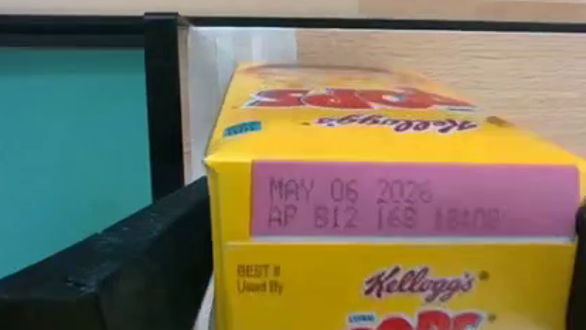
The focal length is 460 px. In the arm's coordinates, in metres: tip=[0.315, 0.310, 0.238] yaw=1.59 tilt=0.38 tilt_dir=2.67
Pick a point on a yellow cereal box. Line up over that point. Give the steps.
Yellow cereal box: pixel (397, 208)
Going straight down, the gripper lands at: (371, 195)
Error right in the picture ≈ -0.003 m
Error up in the picture ≈ 0.003 m
Picture right, in the arm's axes = (cos(yaw), sin(yaw)) = (cos(1.59), sin(1.59)) = (-0.019, 1.000)
Picture up, in the arm's axes = (-sin(yaw), cos(yaw)) = (-1.000, -0.019)
Move = error right * picture right + error up * picture up = -0.003 * (-0.019, 1.000) + 0.003 * (-1.000, -0.019) = (-0.003, -0.003) m
New position = tip + move = (0.315, 0.310) + (-0.003, -0.003) = (0.312, 0.307) m
Length of the move = sqrt((-0.003)^2 + (-0.003)^2) = 0.004 m
Lined up before moving (within 0.02 m)? 0.004 < 0.02, so yes
